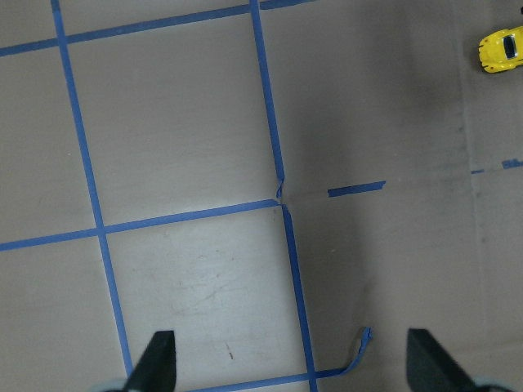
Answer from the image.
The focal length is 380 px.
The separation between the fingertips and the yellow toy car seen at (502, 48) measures 438 millimetres.
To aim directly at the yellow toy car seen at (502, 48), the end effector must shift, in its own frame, up.
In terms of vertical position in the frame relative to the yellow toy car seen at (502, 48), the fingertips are further down.
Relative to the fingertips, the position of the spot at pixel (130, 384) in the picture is lower.
